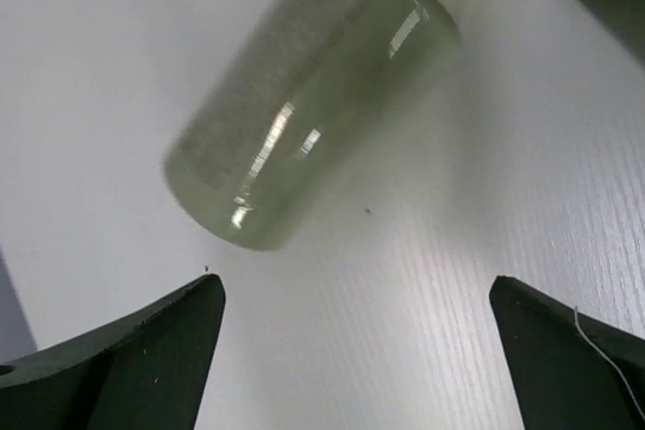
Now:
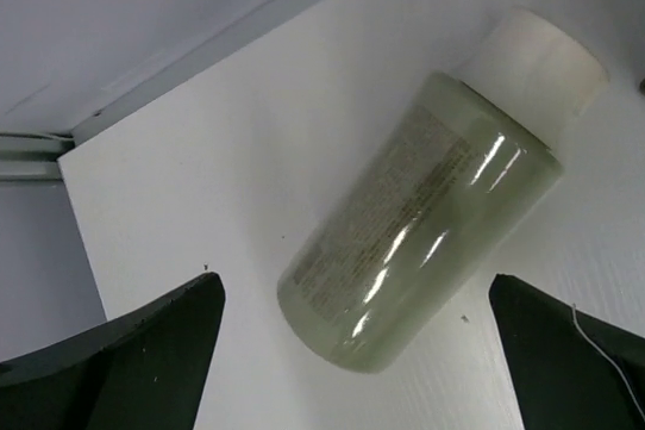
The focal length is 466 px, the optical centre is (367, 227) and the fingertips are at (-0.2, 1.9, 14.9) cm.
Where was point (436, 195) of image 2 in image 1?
[333, 55]
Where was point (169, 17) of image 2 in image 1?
out of view
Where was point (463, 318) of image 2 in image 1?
[367, 211]
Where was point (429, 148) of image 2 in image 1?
[326, 1]
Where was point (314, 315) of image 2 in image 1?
[196, 179]
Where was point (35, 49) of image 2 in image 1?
out of view
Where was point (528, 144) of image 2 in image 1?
[430, 7]
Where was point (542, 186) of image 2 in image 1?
[441, 58]
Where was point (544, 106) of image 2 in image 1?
out of view
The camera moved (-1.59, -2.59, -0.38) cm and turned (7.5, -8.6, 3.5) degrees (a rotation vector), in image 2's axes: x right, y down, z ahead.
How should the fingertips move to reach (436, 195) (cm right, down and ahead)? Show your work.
Match in image 1: (333, 55)
Lens distortion: small
With the camera's turn undone = (333, 55) rotated by (-7.5, 8.6, -3.5) degrees = (395, 122)
Disparity in y = 122 - 195 = -73 px
Pixels from centre = 122 - 227 = -105 px
Depth = (focal length · move down - pixels from centre · move ahead) / disparity = (466 · (-2.59) - (-105) · (-0.38)) / (-73) = (-1206.94 - 39.9) / (-73) = -1246.84 / (-73) = 17.1 cm
Right of the camera = (x - centre x) · depth / focal length = (436 - 367) · 17.1 / 466 = 2.5 cm
Down from the camera = (y - centre y) · depth / focal length = (195 - 227) · 17.1 / 466 = -1.2 cm
From the fingertips = (right, down, depth) - fingertips = (2.5, -1.2, 17.1) - (-0.2, 1.9, 14.9) = (2.7, -3.1, 2.2) cm
Would the fingertips close on that exact spot? no
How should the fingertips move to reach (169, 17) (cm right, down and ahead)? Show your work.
Match in image 1: out of view, so can't triangulate
Estimated depth ≈ 25.9 cm
Right of the camera ≈ -11.1 cm
Down from the camera ≈ -11.8 cm
From the fingertips = (right, down, depth) - fingertips = (-11.1, -11.8, 25.9) - (-0.2, 1.9, 14.9) = (-10.9, -13.7, 11.0) cm
Would the fingertips close on that exact spot? no
